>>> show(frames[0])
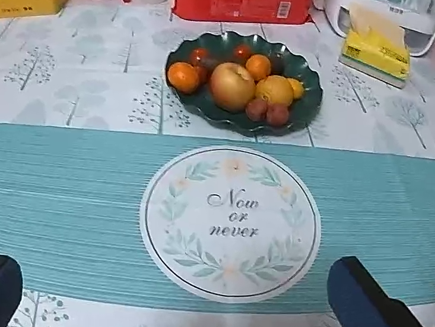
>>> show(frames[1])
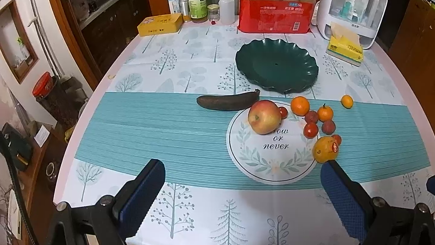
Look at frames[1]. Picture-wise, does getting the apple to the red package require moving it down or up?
Up.
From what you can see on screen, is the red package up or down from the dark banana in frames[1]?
Up.
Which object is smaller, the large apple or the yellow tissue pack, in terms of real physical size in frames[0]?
The large apple.
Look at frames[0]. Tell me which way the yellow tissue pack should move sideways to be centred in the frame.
Left.
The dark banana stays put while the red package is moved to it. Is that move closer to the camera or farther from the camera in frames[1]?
Closer.
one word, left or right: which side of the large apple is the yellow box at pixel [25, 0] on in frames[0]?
Left.
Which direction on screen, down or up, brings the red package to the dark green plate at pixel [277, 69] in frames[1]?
Down.
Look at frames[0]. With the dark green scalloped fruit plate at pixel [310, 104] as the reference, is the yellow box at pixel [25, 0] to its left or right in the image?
Left.
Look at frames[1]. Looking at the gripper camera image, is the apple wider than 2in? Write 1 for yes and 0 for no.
1
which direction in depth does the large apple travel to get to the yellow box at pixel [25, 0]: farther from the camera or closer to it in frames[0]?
Farther.
